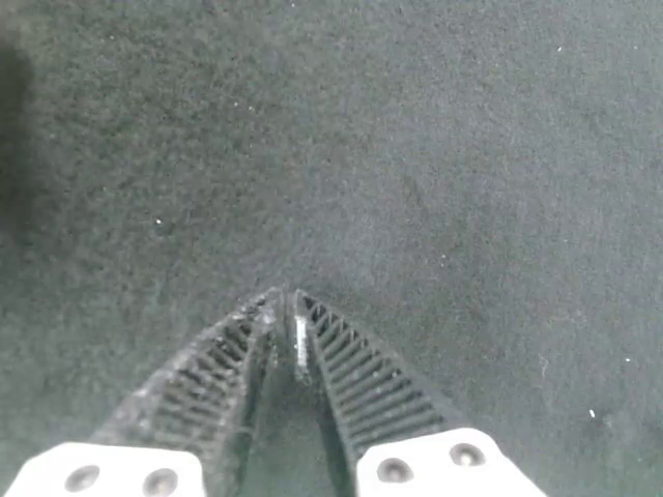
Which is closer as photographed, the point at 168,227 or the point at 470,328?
the point at 168,227

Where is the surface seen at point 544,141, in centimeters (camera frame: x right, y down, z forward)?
(9.0, -4.1, 19.4)

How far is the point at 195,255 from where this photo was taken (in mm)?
142

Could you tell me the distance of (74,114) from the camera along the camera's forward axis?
136 mm

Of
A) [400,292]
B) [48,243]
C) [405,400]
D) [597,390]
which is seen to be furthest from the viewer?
[597,390]

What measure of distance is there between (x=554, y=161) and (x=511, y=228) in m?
0.04

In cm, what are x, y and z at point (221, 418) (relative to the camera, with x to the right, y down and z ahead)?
(-2.0, 3.3, 8.8)

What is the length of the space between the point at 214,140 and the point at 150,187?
25 millimetres

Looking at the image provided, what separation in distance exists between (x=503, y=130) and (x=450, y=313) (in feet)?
0.25

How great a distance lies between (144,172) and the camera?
0.461 ft

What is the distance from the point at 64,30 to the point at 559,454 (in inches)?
8.62

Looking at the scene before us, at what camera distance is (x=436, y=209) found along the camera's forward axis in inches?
6.79

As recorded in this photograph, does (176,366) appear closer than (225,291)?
Yes

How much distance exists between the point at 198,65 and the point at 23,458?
0.12m

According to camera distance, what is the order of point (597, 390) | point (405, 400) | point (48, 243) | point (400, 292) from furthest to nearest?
point (597, 390) → point (400, 292) → point (48, 243) → point (405, 400)

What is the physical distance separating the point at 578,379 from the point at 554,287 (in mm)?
36

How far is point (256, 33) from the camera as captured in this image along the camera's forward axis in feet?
0.52

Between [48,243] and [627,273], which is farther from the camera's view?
[627,273]

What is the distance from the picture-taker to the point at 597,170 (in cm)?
20.2

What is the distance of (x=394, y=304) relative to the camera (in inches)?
6.36

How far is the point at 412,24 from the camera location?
181 millimetres

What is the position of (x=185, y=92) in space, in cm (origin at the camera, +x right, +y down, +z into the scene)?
(-4.4, -4.6, 14.8)

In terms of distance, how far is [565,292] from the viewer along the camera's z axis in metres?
0.19
